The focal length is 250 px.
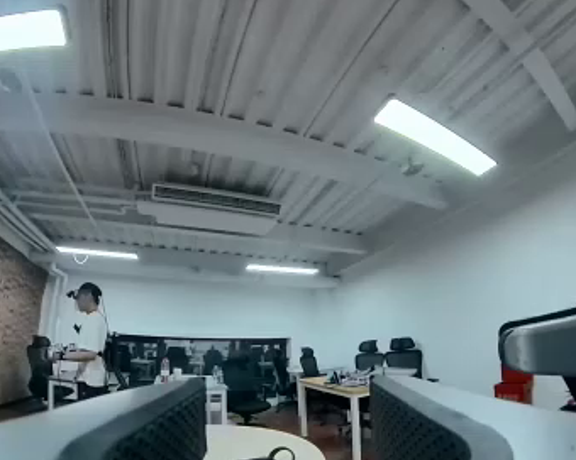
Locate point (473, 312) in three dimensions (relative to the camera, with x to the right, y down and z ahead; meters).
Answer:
(2.152, 0.911, 2.460)

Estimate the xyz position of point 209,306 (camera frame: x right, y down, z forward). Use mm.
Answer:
(-1538, 1479, 4689)

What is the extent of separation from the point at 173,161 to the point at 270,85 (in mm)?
1304

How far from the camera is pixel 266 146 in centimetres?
210.3

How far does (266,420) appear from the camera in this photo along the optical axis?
10.772 ft

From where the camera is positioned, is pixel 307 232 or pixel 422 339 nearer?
pixel 422 339

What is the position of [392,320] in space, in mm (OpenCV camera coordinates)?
(1621, 1387, 3620)

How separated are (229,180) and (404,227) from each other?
2541 mm

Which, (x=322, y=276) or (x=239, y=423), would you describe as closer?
(x=239, y=423)

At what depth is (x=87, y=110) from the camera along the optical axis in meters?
1.602

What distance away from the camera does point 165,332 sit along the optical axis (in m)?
4.238

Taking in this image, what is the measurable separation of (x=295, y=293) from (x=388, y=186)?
3.513m

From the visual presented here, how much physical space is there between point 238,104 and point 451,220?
2790 millimetres

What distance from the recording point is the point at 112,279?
13.741 ft

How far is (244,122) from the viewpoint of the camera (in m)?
2.113

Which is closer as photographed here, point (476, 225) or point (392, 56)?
point (392, 56)

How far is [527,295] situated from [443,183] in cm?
166.7

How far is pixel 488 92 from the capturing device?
171.8cm

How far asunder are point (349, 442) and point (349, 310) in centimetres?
252.6

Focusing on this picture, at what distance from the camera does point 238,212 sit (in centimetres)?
287.1

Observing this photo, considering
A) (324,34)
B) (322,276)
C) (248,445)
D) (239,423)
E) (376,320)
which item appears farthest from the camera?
(322,276)

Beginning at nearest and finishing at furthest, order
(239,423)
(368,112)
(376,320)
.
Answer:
(368,112), (239,423), (376,320)

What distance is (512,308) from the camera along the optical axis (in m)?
2.048
